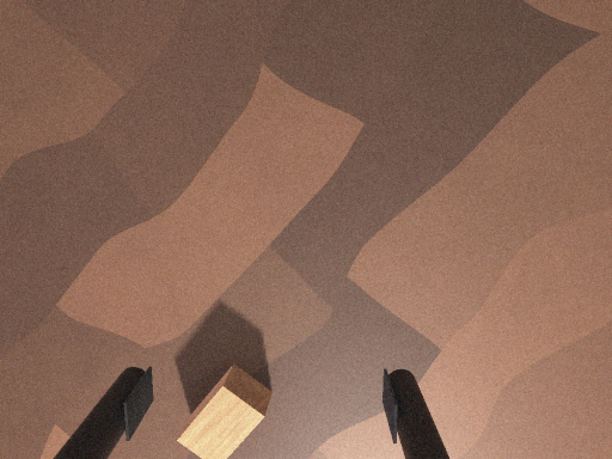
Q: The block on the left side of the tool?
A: yes
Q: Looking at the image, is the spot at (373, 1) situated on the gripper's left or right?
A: right
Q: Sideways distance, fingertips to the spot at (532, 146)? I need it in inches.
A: right 4 inches
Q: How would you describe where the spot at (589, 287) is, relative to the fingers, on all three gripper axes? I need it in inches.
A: right 5 inches, up 0 inches, forward 3 inches
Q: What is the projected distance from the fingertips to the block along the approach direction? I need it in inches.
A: ~3 inches
